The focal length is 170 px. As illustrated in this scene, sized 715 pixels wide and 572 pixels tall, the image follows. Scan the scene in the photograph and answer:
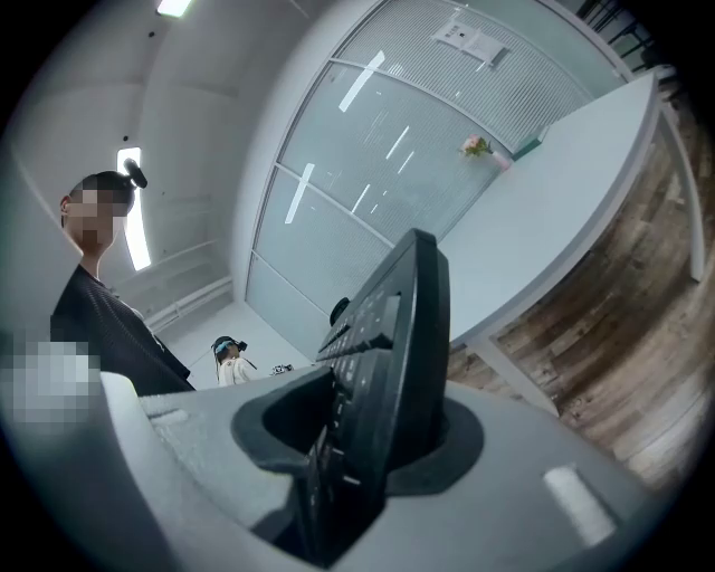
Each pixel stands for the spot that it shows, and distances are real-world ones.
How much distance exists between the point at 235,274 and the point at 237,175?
1465 millimetres

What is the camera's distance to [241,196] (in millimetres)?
1682

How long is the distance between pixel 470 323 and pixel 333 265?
1398 mm

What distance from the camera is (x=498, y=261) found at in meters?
0.39

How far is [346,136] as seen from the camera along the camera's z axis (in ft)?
3.52

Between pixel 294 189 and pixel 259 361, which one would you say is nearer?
pixel 294 189

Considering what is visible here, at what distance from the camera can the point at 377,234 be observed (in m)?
1.33

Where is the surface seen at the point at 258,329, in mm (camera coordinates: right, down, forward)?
(-1594, 703, 2450)

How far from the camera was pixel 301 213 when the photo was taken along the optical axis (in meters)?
1.51

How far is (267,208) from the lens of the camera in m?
1.63

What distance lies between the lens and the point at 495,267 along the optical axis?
390mm

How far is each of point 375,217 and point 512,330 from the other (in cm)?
132.0

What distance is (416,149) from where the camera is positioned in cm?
96.3

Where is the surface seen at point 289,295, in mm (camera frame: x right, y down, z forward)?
(-853, 129, 2035)

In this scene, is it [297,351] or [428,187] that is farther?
[297,351]

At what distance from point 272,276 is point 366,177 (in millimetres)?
1614

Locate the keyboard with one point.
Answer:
[391, 368]

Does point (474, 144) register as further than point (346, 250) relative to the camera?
No
